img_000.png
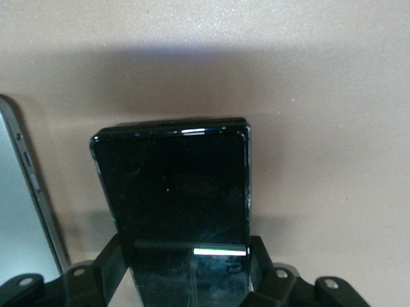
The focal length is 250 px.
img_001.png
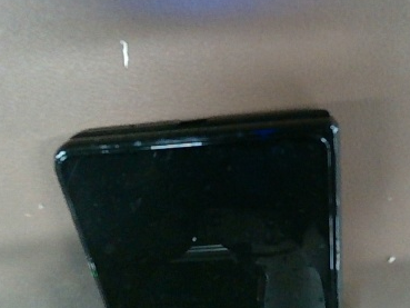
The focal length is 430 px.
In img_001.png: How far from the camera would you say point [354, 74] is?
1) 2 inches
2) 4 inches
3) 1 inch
2
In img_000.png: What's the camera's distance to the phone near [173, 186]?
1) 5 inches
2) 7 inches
1
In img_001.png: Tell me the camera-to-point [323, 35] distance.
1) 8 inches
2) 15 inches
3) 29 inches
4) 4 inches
4
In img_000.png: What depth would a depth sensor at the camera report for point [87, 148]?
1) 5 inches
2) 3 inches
1
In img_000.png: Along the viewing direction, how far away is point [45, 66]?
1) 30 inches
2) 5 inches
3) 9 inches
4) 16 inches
2
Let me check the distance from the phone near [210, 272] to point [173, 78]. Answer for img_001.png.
2 inches
